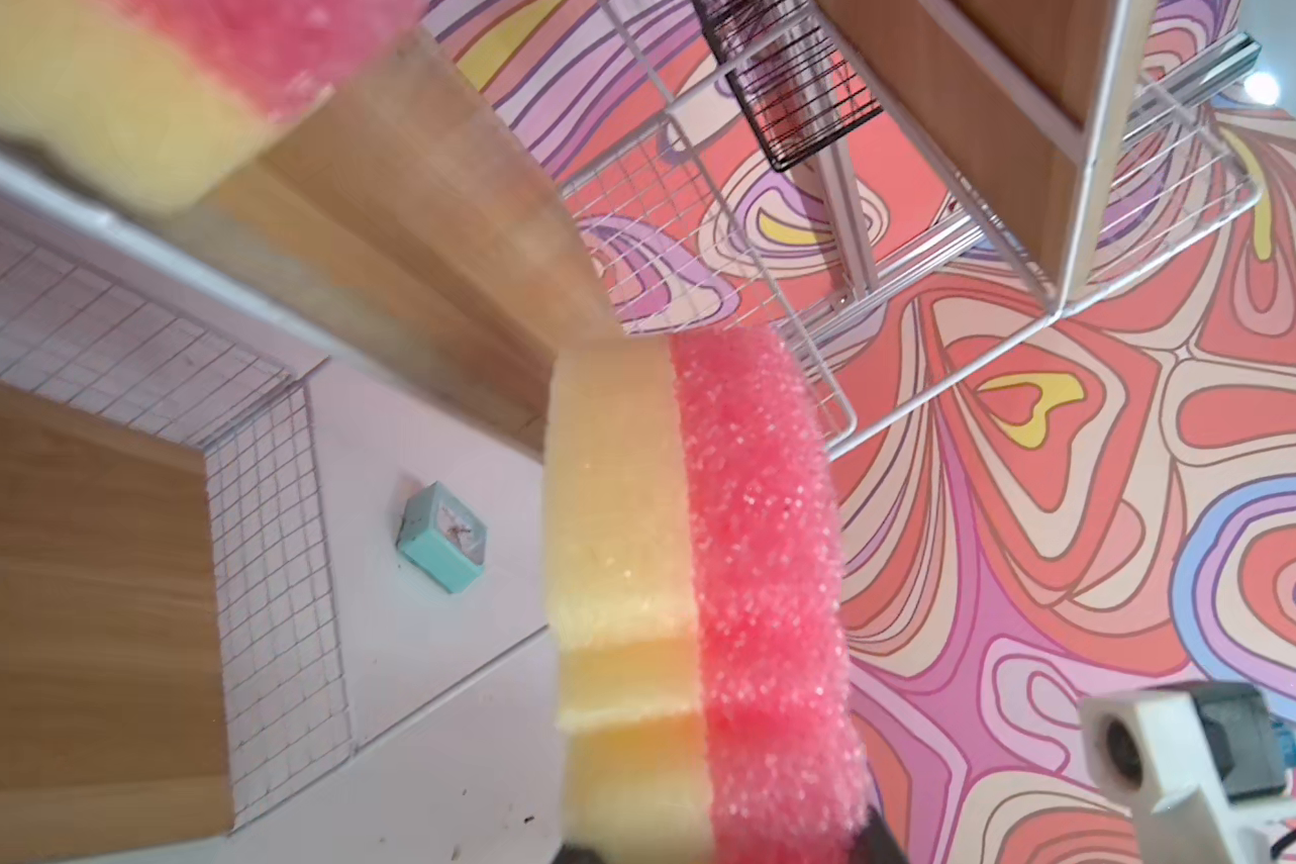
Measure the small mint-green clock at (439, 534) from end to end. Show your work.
True size ≈ 7.4 cm
Endpoints: (406, 505), (481, 571)
Size in pixels = √((481 - 406)² + (571 - 505)²) = 100 px
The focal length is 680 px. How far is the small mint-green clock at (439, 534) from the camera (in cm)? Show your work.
Distance = focal length · true size / size in pixels = 680 · 7.4 / 100 = 50.3 cm
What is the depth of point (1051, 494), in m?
0.712
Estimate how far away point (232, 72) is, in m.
0.076
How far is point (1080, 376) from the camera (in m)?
0.739
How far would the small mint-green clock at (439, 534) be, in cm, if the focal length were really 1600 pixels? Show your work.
Distance = focal length · true size / size in pixels = 1600 · 7.4 / 100 = 118.4 cm
